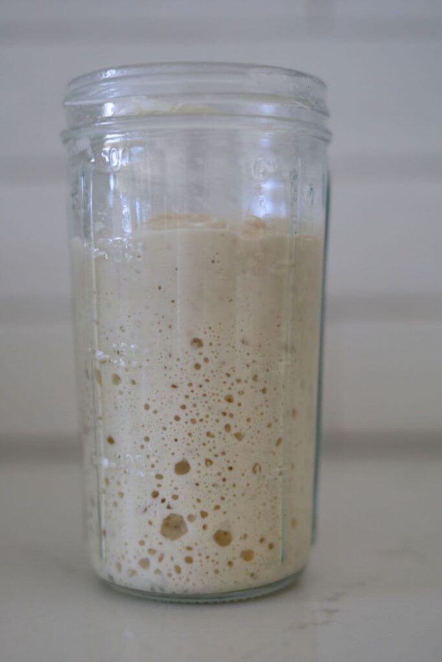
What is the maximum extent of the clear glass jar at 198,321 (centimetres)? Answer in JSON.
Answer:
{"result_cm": 17.1}
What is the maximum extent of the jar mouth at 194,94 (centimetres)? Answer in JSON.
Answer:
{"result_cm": 8.3}
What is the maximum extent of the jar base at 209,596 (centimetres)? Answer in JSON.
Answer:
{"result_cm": 6.3}
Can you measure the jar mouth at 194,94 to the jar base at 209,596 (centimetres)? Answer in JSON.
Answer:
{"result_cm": 16.0}
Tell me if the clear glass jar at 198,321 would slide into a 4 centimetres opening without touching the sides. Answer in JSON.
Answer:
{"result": false}
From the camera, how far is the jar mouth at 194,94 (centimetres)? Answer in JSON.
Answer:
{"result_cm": 37.1}
